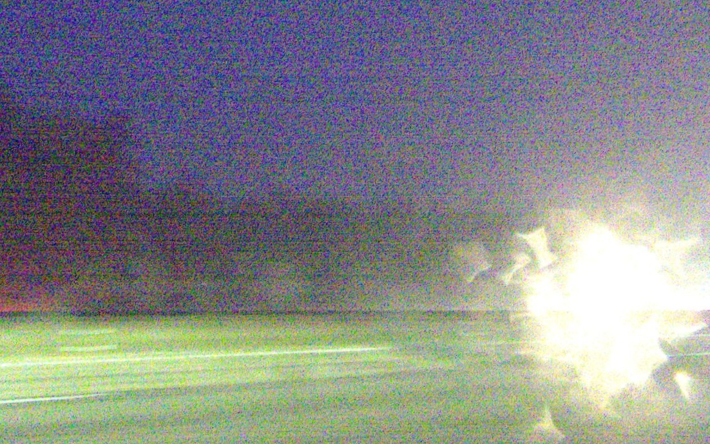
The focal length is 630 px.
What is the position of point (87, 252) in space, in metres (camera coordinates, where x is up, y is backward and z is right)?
(-2.25, -46.90, -19.94)

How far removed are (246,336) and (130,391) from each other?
6230 mm

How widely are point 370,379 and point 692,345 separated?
10181 mm

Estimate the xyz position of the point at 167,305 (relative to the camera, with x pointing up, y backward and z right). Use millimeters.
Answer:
(-2133, -16705, -4991)

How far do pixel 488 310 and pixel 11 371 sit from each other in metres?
13.0

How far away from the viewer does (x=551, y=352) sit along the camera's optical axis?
13.7 m

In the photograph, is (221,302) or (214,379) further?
(221,302)

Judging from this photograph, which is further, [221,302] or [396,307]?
[396,307]

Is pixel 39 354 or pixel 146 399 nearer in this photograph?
pixel 146 399

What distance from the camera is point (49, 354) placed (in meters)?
12.2

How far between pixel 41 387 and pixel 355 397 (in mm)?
4318

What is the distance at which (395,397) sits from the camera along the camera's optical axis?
838cm

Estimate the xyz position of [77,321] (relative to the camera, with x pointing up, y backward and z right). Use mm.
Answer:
(-1968, -12882, -5745)

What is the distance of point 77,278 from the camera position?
4674 centimetres

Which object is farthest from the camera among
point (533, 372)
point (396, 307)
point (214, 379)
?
point (396, 307)

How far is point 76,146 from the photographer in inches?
1837

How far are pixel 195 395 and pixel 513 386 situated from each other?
4625 mm

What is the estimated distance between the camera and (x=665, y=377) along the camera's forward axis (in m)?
10.5

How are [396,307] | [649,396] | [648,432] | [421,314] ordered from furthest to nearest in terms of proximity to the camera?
[396,307]
[421,314]
[649,396]
[648,432]

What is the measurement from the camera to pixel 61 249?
136 ft

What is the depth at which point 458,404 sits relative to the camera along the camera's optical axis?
26.3ft

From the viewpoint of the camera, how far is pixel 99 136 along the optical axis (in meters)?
47.7

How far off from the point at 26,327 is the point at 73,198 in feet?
110
